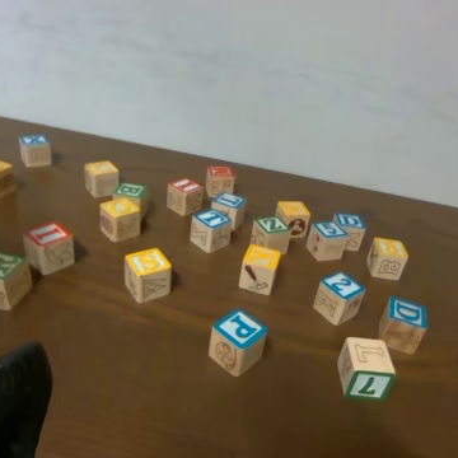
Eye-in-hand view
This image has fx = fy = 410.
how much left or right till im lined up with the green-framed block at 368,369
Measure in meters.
0.078 meters to the right, approximately.
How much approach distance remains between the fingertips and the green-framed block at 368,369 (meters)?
Close to 0.146 meters.
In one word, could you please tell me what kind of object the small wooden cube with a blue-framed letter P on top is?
Block
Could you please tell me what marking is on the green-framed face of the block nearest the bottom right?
A white number 7
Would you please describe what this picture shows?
Wooden alphabet blocks with colourful letters and numbers are scattered across a dark brown wooden surface in front of a pale wall, with part of a black object at the lower left edge.
